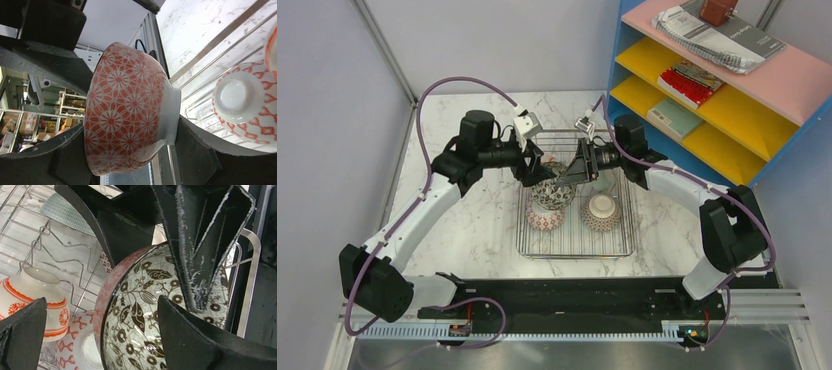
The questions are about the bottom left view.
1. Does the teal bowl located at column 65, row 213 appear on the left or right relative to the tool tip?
left
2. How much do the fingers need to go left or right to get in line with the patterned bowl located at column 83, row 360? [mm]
25 mm to the left
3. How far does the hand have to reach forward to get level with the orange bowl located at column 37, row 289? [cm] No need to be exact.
8 cm
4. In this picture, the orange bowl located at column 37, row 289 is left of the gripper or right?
left
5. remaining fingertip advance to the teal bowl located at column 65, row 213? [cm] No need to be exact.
17 cm
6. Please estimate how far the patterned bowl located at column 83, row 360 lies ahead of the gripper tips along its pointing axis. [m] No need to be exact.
0.02 m
